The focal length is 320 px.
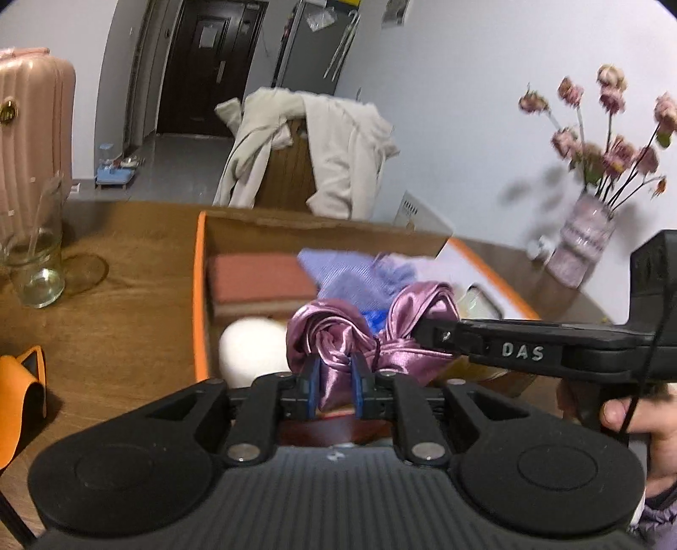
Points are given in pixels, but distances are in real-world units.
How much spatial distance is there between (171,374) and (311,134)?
0.88 metres

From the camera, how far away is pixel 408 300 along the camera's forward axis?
0.20m

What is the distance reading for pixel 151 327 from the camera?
0.24 metres

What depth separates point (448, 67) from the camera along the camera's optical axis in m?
1.17

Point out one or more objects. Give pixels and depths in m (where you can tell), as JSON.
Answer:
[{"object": "glass jar", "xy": [35, 262]}, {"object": "shiny purple satin cloth", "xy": [339, 334], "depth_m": 0.163}, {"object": "cream coat", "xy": [313, 157], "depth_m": 0.937}, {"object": "flower vase", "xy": [584, 236], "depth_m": 0.582}, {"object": "pink suitcase", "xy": [34, 127]}, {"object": "reddish folded cloth", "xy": [262, 275], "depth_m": 0.293}]

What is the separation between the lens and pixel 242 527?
0.04 metres

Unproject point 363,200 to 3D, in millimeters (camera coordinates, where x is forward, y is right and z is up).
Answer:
(1015, 85, 270)

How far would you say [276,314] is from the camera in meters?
0.28

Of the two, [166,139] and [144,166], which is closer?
[144,166]

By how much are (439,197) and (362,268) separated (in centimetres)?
111.3

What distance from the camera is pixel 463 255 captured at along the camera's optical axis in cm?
39.7

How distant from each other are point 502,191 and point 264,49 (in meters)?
3.97

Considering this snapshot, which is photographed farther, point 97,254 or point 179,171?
point 179,171

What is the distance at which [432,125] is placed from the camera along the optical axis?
4.328ft

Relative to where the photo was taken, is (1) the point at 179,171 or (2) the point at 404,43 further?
(1) the point at 179,171

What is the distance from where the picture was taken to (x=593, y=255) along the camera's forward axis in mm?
584

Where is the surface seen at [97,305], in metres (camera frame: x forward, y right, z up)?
(0.236, -0.227, -0.022)

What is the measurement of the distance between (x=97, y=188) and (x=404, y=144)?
2.29m
